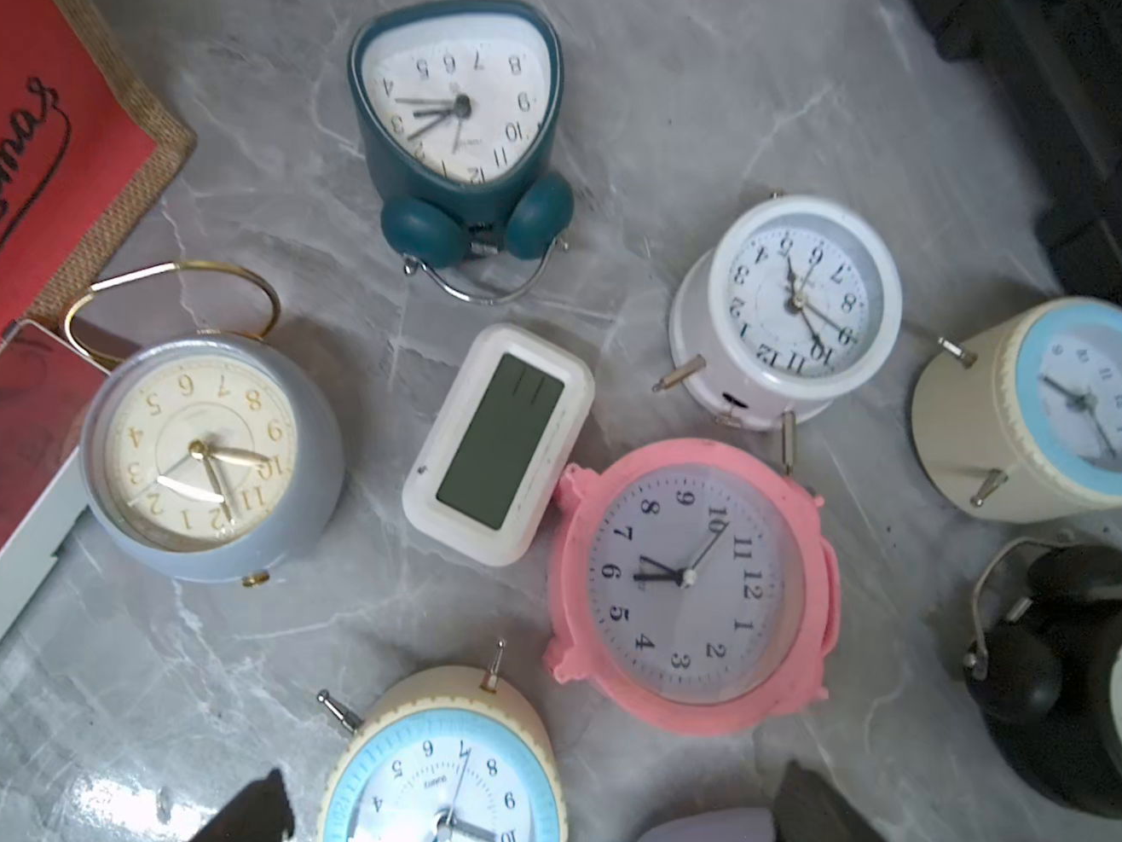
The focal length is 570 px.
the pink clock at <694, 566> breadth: 11.2 cm
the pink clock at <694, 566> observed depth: 22.9 cm
